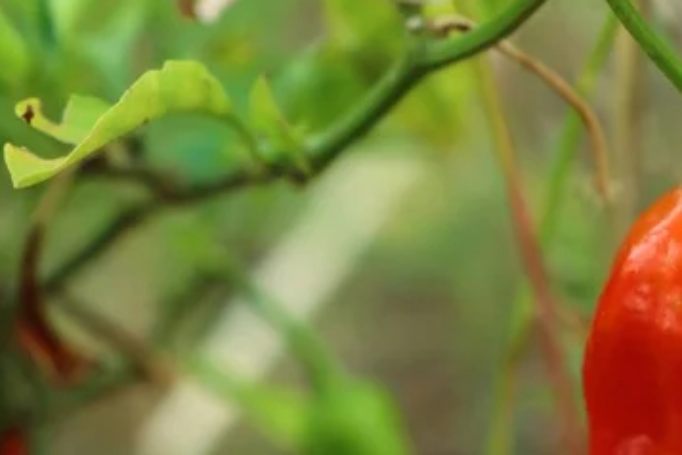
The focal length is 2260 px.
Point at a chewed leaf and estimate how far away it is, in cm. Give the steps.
Pixel: (125, 117)
Opposite edges: (8, 169), (216, 79)
Apparent size = sqrt((216 - 8)**2 + (169 - 79)**2) = 227 px
True size ~ 2.4 cm
Depth = focal length * true size / apparent size = 2260 * 2.4 / 227 = 23.9 cm
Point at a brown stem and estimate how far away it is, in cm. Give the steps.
Pixel: (556, 88)
Opposite edges: (446, 16), (610, 174)
Apparent size = sqrt((610 - 446)**2 + (174 - 16)**2) = 228 px
True size ~ 2.9 cm
Depth = focal length * true size / apparent size = 2260 * 2.9 / 228 = 28.7 cm
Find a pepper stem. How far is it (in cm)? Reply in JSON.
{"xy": [671, 65], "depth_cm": 23.5}
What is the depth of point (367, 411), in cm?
40.2
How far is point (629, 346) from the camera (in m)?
0.239
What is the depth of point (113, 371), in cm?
40.3
